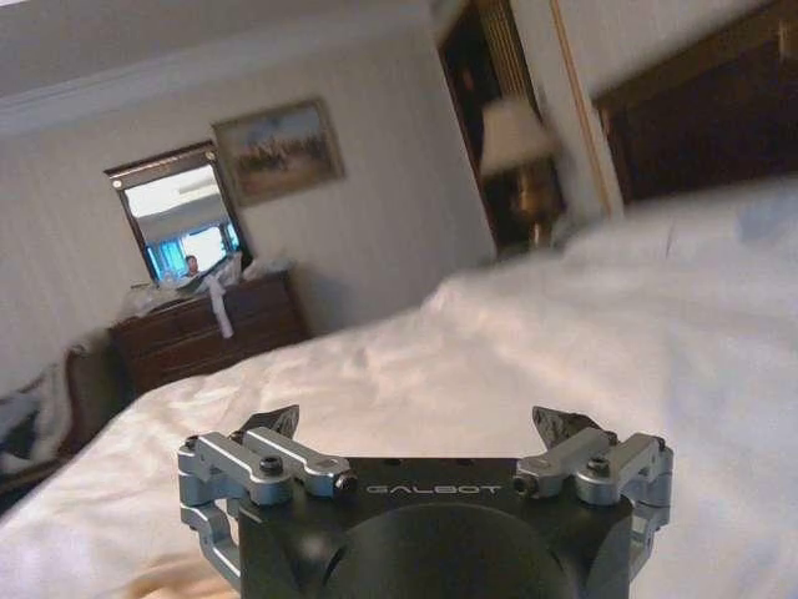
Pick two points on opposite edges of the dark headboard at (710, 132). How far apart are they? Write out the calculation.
Real size ~ 46.0 cm
Edge pixels: (694, 43), (720, 185)
Size in the image = sqrt((720 - 694)**2 + (185 - 43)**2) = 144 px
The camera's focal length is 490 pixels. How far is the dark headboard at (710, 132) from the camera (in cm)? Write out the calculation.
Depth = focal length * real size / size in the image = 490 * 46.0 / 144 = 156.5 cm
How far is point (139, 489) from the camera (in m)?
0.820
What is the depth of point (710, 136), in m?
1.584
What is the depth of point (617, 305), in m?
0.833
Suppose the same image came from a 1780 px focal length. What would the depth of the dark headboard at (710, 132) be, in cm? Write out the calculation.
Depth = focal length * real size / size in the image = 1780 * 46.0 / 144 = 568.6 cm
